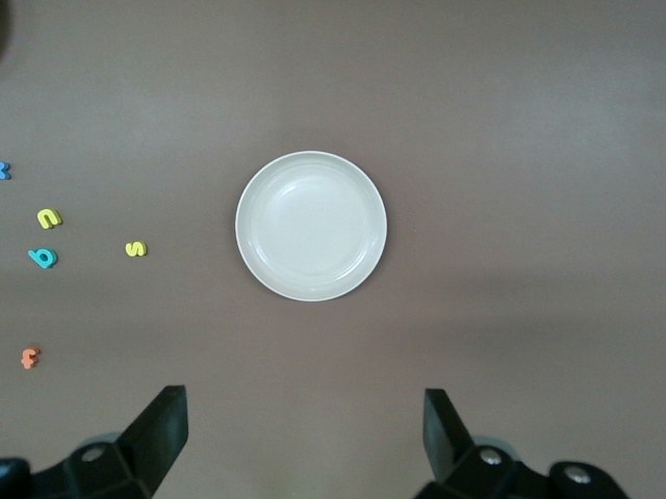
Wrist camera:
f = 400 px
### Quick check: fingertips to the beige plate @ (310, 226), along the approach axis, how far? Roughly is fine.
0.39 metres

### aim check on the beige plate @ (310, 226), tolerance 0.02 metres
Nope

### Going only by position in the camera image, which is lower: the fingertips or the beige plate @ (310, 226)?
The fingertips

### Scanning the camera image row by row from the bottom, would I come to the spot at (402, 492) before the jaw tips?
Yep

